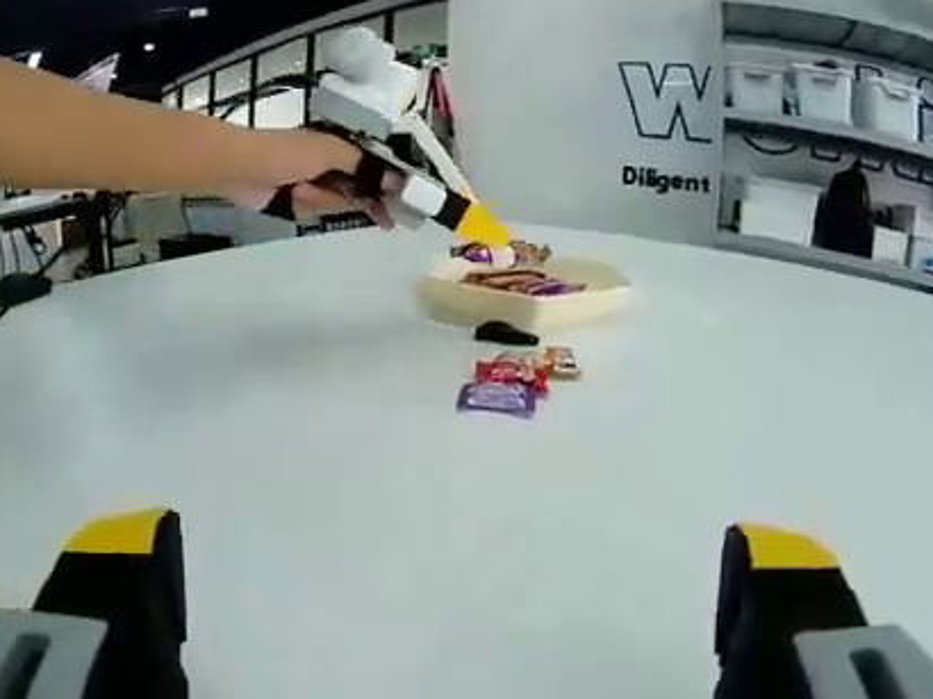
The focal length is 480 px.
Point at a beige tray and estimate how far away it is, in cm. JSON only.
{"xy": [458, 303], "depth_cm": 40.6}
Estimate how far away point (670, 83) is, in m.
2.202
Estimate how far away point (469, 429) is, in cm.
24.0
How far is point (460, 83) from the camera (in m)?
2.768
